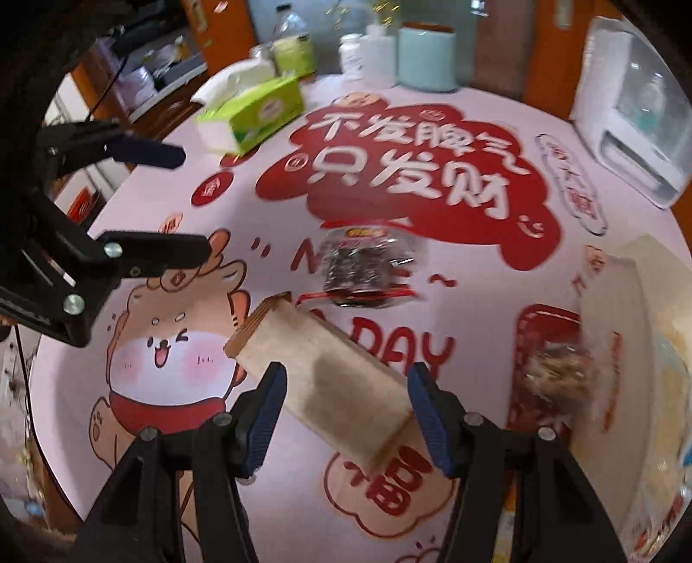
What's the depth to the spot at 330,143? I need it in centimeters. approx. 27.3cm
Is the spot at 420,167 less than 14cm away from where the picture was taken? no
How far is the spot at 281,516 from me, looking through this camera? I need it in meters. approx. 0.122m
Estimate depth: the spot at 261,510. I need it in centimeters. approx. 12.4cm
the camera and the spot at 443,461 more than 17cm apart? no
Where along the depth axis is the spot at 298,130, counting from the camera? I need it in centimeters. approx. 29.9cm
